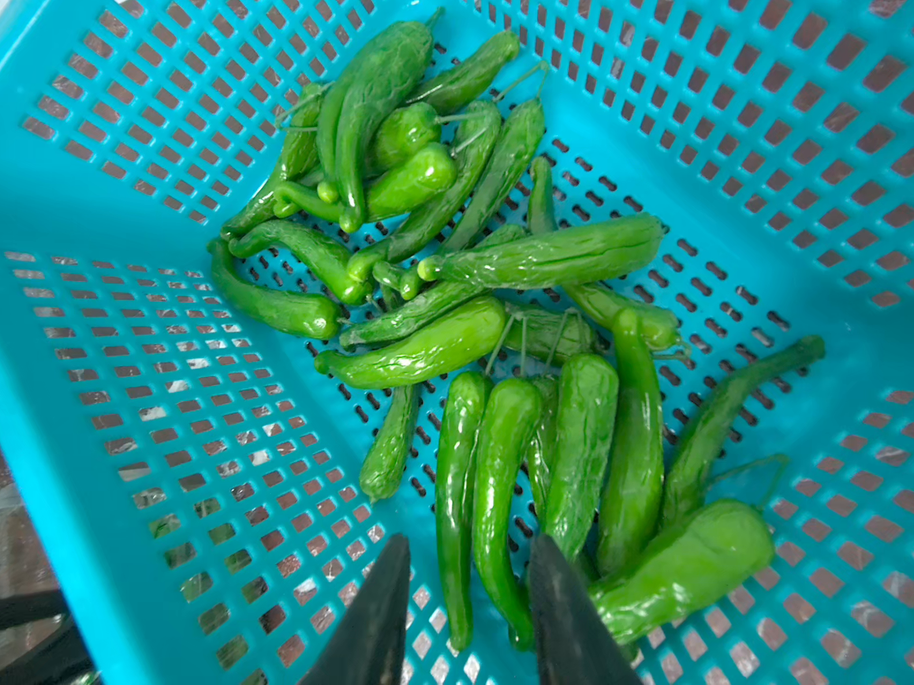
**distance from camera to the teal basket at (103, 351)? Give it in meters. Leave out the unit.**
0.164

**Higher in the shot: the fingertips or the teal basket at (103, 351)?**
the teal basket at (103, 351)

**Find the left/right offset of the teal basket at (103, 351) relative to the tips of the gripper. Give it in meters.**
left by 0.155

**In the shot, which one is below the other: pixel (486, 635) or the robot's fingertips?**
pixel (486, 635)

